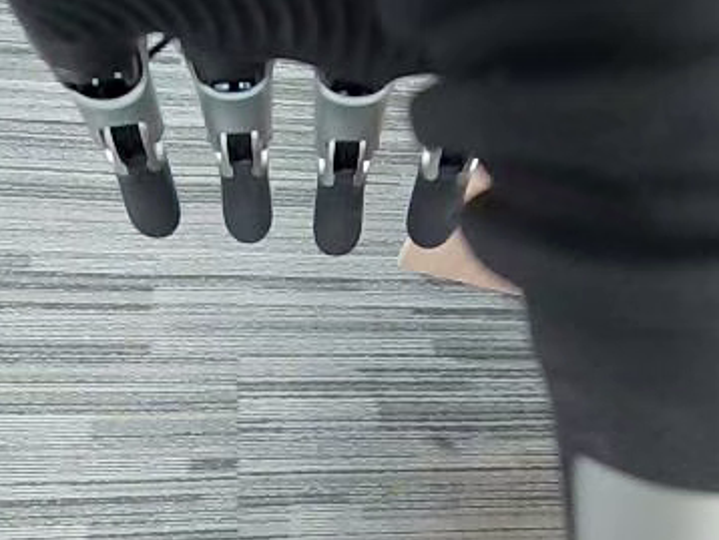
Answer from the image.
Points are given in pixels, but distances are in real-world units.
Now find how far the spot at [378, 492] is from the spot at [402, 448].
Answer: 4.7 cm
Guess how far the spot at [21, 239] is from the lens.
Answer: 57.9 cm
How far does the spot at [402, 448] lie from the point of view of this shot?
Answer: 55.8 cm
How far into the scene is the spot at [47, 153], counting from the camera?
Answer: 63.3 cm
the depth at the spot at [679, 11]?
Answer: 5.2 cm
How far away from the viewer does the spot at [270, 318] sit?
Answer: 59.8 cm
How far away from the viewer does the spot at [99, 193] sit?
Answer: 62.4 cm
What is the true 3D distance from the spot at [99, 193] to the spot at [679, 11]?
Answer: 64.1 cm
